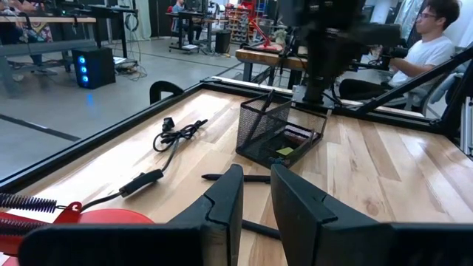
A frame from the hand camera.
left or right to line up w/ the organizer at pixel column 275, row 141? Reply in plain English.
From what I can see, right.
what's the forward distance to the organizer at pixel column 275, row 141 from the fingertips along the tool axis
Roughly is fine. Reply in plain English.
I'd say 368mm.
